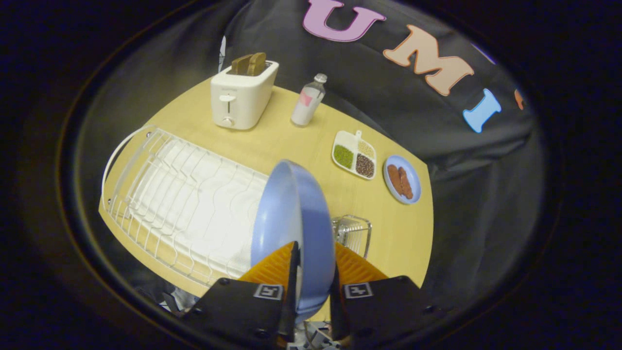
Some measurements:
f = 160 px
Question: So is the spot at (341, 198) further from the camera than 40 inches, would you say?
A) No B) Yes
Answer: A) No

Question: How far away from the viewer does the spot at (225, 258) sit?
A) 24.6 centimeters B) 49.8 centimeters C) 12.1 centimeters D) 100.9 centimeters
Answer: A) 24.6 centimeters

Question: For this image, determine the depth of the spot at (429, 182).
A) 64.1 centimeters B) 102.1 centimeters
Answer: A) 64.1 centimeters

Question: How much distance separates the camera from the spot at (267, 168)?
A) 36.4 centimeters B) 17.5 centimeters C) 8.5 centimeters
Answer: A) 36.4 centimeters

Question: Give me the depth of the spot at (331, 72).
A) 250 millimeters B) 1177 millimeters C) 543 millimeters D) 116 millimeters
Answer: C) 543 millimeters

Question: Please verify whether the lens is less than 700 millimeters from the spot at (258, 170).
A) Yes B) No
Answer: A) Yes

